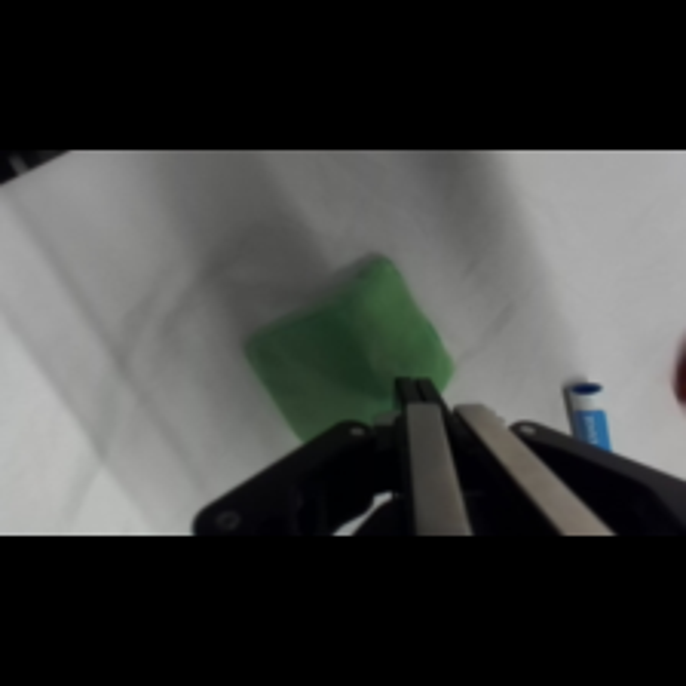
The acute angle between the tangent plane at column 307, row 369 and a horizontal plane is 16°.
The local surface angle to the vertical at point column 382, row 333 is 73°.
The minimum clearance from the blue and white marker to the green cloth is 80 mm.
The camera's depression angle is 80°.
